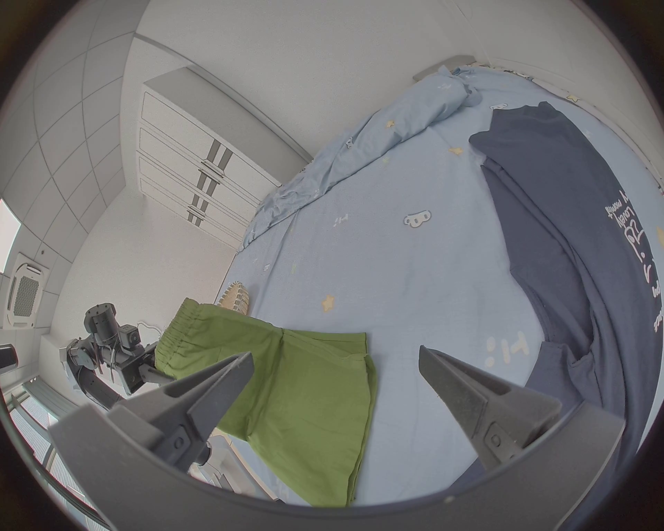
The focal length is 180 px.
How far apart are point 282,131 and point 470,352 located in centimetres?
193.2

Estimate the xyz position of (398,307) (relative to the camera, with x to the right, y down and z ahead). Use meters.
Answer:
(0.101, 0.062, 0.255)

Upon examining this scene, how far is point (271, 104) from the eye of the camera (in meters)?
1.18

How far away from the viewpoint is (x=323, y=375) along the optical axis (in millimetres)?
269

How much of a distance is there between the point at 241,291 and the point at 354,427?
58.0 cm

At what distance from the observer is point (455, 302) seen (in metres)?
0.20

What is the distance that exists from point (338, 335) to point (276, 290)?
32.0 centimetres

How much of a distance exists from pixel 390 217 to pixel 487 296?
0.782 feet

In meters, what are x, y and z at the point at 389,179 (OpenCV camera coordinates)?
(0.151, -0.225, 0.426)

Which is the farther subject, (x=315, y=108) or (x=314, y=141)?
(x=314, y=141)

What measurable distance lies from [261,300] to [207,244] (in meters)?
2.42

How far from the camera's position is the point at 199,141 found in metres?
1.04

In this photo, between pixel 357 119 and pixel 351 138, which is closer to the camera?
pixel 351 138

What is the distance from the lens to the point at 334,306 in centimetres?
34.9

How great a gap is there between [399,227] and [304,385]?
0.34 metres

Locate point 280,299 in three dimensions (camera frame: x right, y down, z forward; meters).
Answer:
(-0.149, 0.096, 0.510)

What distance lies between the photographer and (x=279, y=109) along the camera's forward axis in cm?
121.7

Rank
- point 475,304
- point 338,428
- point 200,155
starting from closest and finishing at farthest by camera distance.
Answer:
point 475,304 → point 338,428 → point 200,155

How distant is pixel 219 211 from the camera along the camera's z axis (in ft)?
5.81

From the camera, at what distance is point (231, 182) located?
1.39 meters

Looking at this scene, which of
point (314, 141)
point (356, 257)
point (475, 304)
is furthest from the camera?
point (314, 141)

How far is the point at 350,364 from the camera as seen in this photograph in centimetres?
24.8
